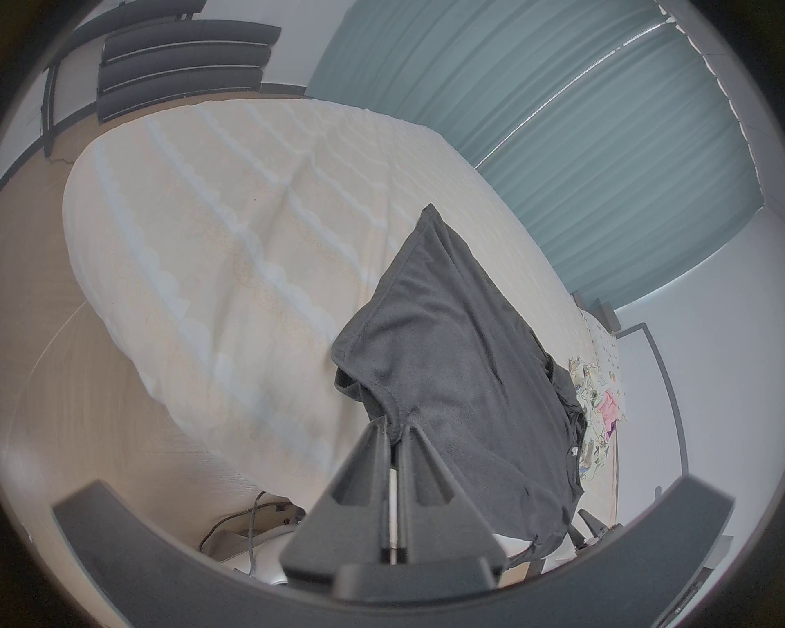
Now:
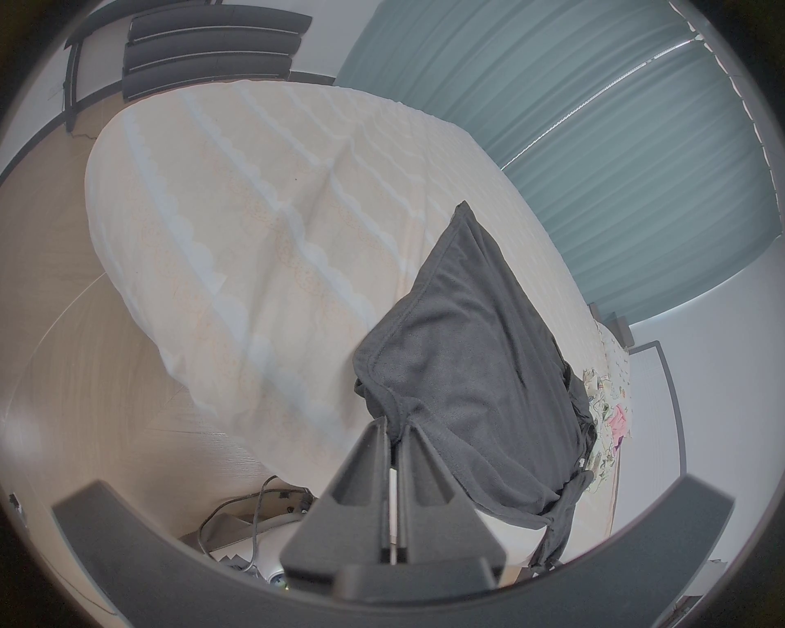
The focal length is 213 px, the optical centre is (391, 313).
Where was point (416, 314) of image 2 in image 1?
[377, 322]
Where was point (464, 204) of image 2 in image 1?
[430, 206]
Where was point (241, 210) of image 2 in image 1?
[202, 236]
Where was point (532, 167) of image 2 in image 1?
[505, 163]
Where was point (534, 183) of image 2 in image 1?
[511, 177]
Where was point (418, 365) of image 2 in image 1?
[382, 372]
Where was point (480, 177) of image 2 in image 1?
[451, 178]
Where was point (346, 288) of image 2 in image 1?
[305, 302]
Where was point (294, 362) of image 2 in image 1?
[256, 377]
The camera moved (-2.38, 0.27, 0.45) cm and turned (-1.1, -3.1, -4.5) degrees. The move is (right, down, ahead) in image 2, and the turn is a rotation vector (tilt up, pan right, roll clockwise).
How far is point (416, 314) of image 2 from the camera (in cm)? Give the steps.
Same point in image 1: (377, 322)
Lens distortion: small
With the camera's turn undone = (377, 322) rotated by (1.1, 3.1, 4.5) degrees = (388, 317)
Parallax in x = 388 − 416 = -28 px
Pixels from centre = 388 − 391 = -3 px
Depth = (focal length × move right − pixels from centre × move ahead) / parallax = (213 × (-2.38) − (-3) × 0.45) / (-28) = (-506.94 − (-1.35)) / (-28) = -505.59 / (-28) = 18.1 cm
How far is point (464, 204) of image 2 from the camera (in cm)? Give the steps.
Same point in image 1: (430, 206)
Lens distortion: too large to triangulate
Depth ≈ 32.7 cm
